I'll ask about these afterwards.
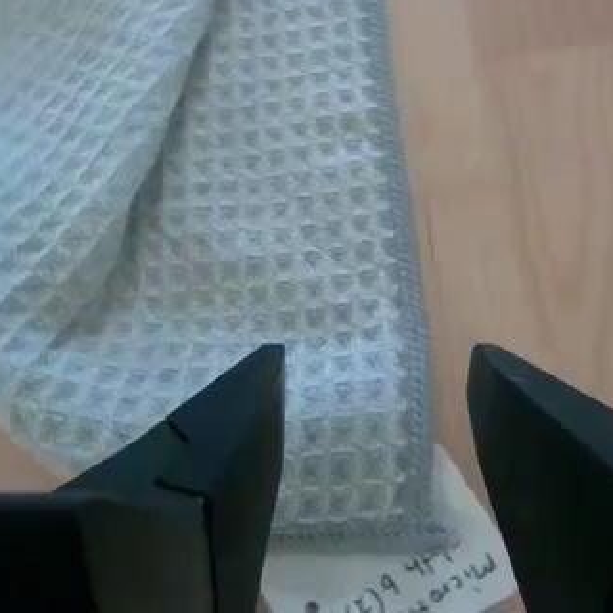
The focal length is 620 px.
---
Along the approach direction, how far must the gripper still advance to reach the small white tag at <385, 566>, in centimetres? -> Roughly 0.6 cm
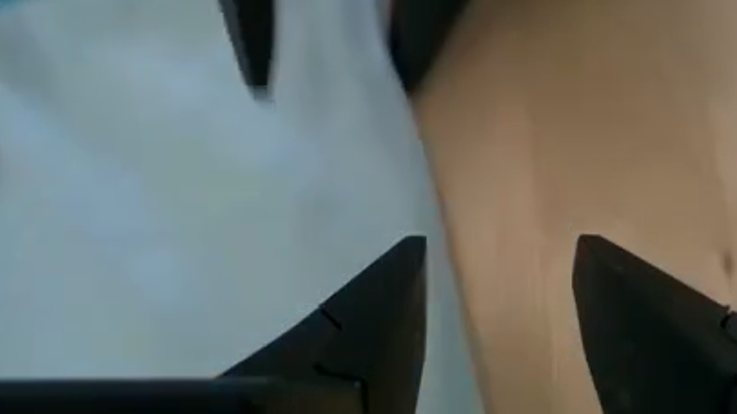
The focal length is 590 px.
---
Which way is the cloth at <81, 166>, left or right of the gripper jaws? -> Left
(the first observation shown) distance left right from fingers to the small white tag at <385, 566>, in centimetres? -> 0.4 cm to the right
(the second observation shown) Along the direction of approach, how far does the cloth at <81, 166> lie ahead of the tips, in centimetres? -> Roughly 8.2 cm
